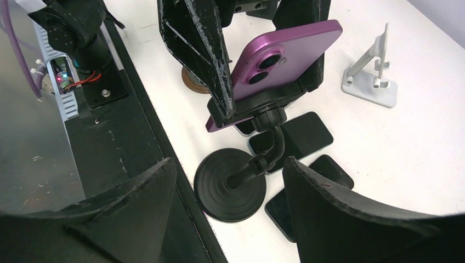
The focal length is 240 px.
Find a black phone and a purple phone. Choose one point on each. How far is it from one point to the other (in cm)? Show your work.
Black phone: at (307, 134), depth ≈ 42.4 cm
Purple phone: at (283, 51), depth ≈ 13.7 cm
Difference across the image ≈ 11.5 cm
Depth difference = 42.4 − 13.7 = 28.7 cm
Distance = √(difference across the image² + depth difference²) = √(11.5² + 28.7²) = 30.9 cm
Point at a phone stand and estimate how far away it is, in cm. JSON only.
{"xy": [363, 85], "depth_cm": 47.7}
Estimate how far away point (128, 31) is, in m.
0.51
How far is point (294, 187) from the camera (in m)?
0.12
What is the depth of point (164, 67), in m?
0.47
